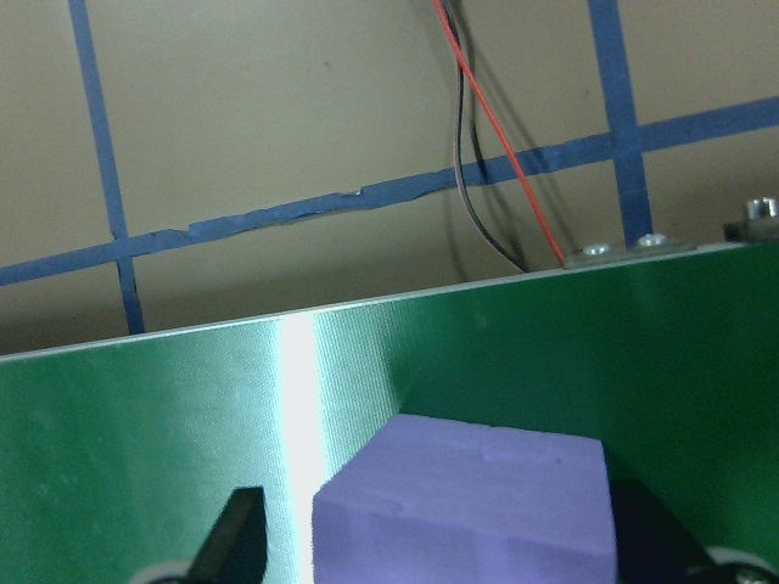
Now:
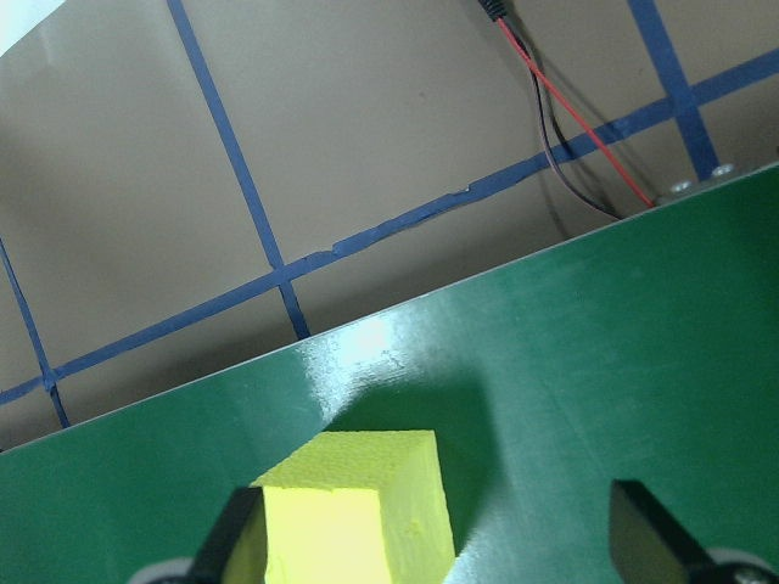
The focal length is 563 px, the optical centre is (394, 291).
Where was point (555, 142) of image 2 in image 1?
[470, 159]
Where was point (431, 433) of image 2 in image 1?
hidden
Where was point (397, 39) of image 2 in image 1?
out of view
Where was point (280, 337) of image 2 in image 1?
[106, 322]
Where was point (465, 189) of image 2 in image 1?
[356, 192]
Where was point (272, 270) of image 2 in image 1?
[112, 240]
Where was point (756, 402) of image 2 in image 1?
hidden
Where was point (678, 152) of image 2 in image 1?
[609, 203]
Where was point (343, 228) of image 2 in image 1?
[205, 207]
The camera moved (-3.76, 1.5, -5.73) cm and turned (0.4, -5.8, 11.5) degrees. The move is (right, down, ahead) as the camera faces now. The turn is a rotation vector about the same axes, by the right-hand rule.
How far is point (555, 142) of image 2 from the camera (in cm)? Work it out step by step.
In image 1: (470, 159)
Lens distortion: small
With the camera's turn undone = (470, 159) rotated by (-0.4, 5.8, -11.5) degrees = (500, 143)
Disparity in x = 500 − 555 = -55 px
Pixels from centre = 500 − 394 = 106 px
Depth = (focal length × move right − pixels from centre × move ahead) ÷ disparity = (563 × (-3.76) − 106 × (-5.73)) ÷ (-55) = (-2116.88 − (-607.38)) ÷ (-55) = -1509.5 ÷ (-55) = 27.4 cm
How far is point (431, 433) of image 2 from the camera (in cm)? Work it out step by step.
In image 1: hidden, so can't triangulate
Estimated depth ≈ 25.0 cm
